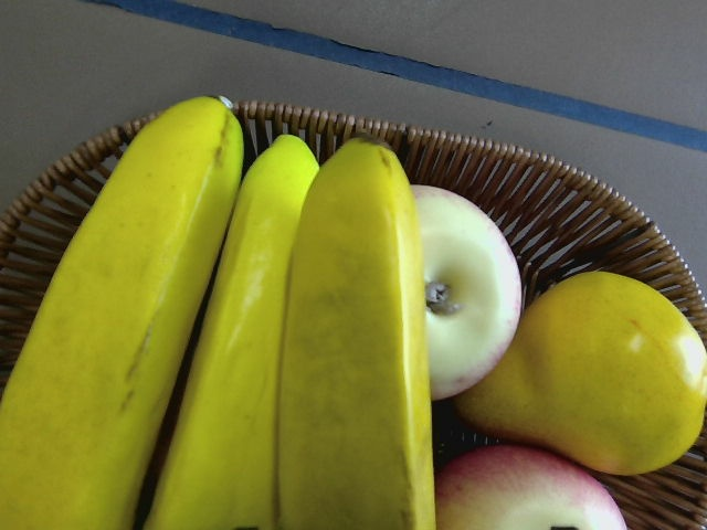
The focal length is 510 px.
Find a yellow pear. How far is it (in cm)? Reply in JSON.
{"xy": [586, 371], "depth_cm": 17.5}
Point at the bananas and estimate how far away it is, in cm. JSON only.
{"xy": [344, 353], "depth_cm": 12.8}
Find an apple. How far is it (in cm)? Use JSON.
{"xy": [470, 286], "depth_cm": 16.8}
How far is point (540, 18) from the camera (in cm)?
24.9
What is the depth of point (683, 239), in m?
0.255
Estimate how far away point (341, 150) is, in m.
0.150
